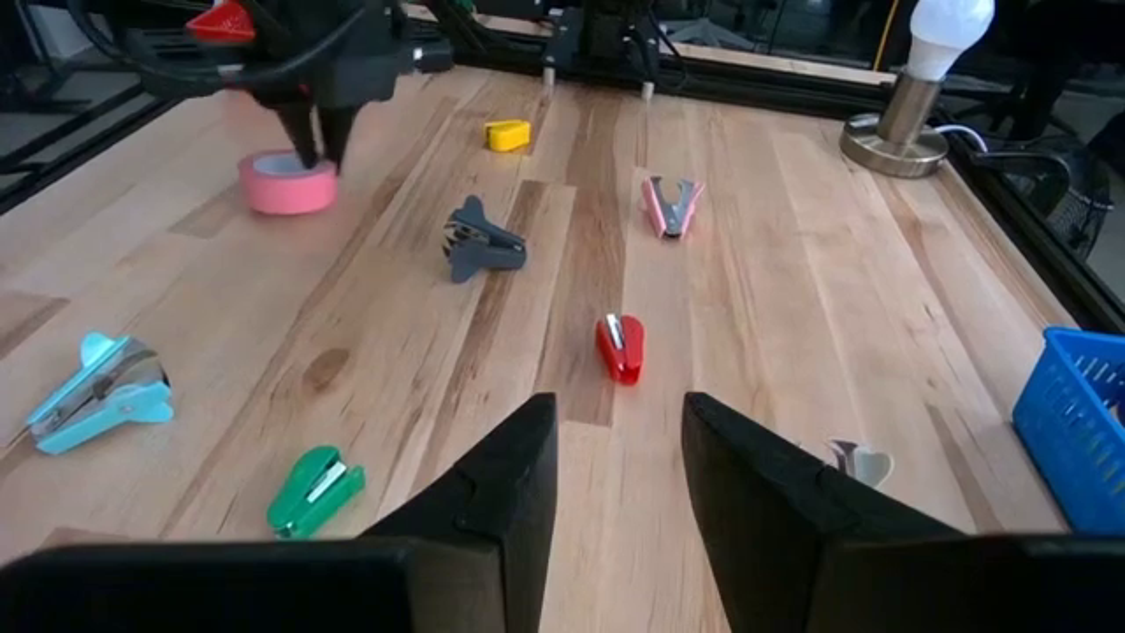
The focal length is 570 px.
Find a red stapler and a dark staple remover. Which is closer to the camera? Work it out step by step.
Red stapler: at (619, 345), depth ≈ 31.4 cm
Dark staple remover: at (479, 241), depth ≈ 35.9 cm
Depths: 31.4 < 35.9
Answer: red stapler
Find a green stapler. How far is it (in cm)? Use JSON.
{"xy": [313, 487], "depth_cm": 23.3}
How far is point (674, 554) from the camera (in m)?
0.24
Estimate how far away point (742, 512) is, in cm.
7.7
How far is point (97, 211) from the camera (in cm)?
37.6
